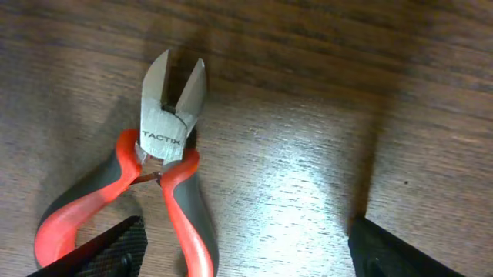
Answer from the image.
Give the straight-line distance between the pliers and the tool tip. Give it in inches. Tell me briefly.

I estimate 2.1 inches.

